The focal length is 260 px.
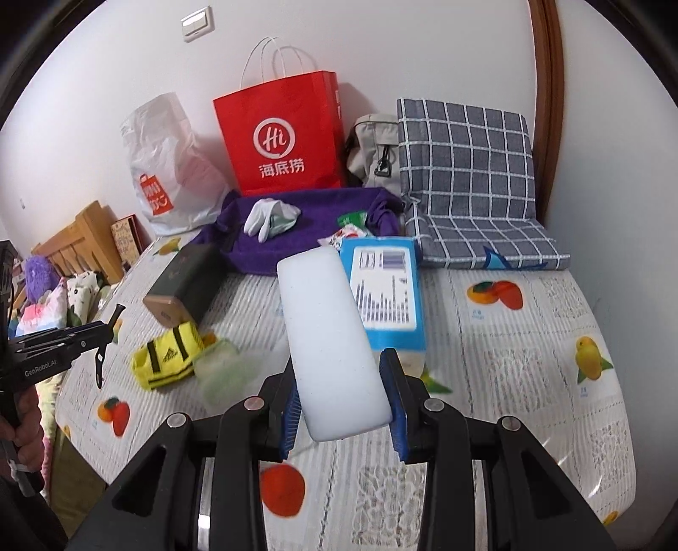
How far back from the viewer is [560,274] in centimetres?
31.0

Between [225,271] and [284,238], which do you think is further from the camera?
[284,238]

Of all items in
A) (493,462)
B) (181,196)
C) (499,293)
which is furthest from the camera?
(181,196)

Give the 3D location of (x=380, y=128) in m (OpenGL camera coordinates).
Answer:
(0.066, 0.293, -0.411)

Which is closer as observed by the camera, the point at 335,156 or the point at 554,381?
the point at 554,381

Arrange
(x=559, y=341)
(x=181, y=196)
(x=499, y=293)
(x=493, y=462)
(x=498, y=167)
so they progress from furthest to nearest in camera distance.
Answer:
(x=181, y=196) → (x=498, y=167) → (x=499, y=293) → (x=559, y=341) → (x=493, y=462)

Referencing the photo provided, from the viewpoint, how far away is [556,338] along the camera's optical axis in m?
0.239

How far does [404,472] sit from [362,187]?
19.52 inches

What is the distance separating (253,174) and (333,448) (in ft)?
1.666

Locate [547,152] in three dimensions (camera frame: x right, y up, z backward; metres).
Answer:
(0.487, 0.325, -0.418)

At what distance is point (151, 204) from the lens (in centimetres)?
45.0

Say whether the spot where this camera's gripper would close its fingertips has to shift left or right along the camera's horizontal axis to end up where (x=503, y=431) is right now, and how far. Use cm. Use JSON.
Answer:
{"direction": "right", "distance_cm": 4.6}

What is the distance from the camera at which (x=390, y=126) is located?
0.402 m

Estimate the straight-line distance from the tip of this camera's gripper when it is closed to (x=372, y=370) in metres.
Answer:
0.040

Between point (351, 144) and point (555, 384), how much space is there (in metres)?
0.549

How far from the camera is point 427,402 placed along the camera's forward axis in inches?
3.00

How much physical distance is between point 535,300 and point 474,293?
3.75 inches

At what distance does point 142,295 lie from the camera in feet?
1.271

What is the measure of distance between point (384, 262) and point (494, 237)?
0.689 ft

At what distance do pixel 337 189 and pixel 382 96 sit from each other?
244mm

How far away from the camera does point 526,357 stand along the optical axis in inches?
9.14

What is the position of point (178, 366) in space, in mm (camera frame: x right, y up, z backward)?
(-202, -95, -261)

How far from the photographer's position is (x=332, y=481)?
0.178m

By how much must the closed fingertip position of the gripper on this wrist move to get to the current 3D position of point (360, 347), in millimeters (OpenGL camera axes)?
(5, 14, 33)

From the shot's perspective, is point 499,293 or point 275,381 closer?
point 275,381

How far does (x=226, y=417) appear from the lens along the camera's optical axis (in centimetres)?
6.7

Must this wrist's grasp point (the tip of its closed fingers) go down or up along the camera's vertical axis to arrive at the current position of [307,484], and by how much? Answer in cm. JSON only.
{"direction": "down", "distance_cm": 13.2}
